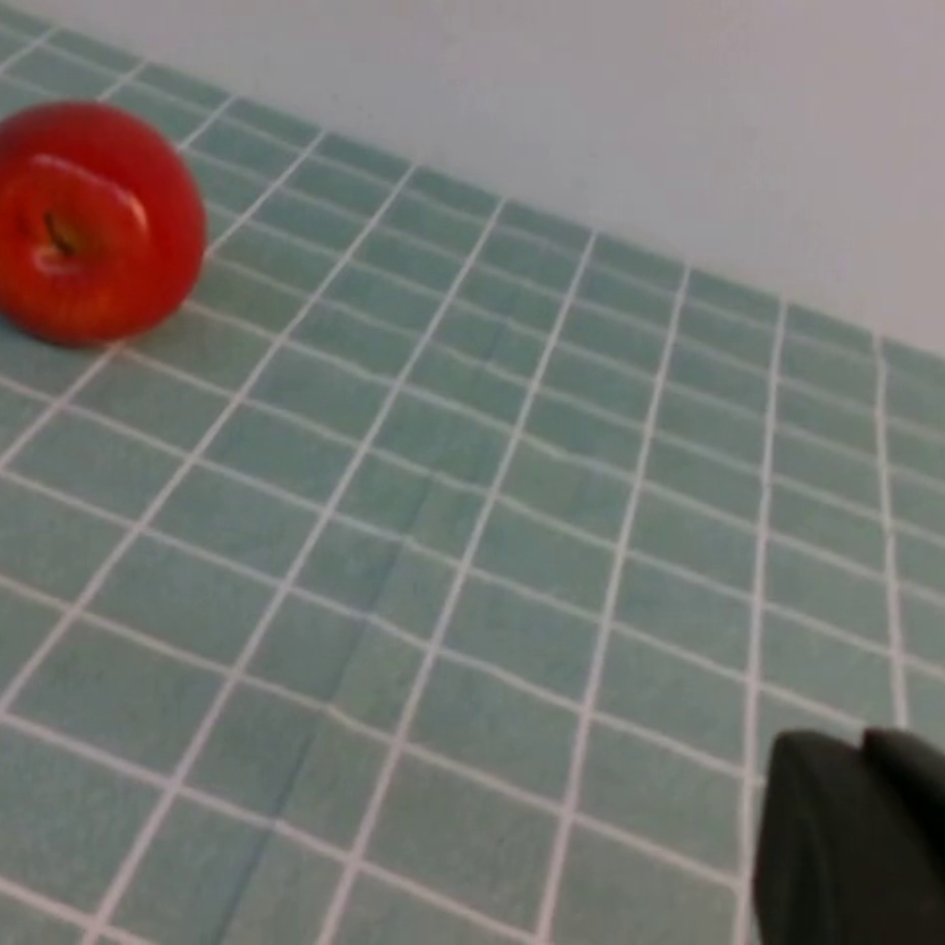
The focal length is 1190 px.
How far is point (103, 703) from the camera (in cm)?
31.6
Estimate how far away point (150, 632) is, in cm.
33.8
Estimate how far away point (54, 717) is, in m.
0.31
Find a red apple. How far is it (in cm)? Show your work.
Position in the image: (81, 221)
Endpoints: (49, 104), (108, 341)
Span in pixels = sqrt((108 - 49)^2 + (341 - 104)^2) = 244 px
True span: about 7.9 cm
Distance from the camera = focal length * true span / span in pixels = 1190 * 7.9 / 244 = 38.5 cm
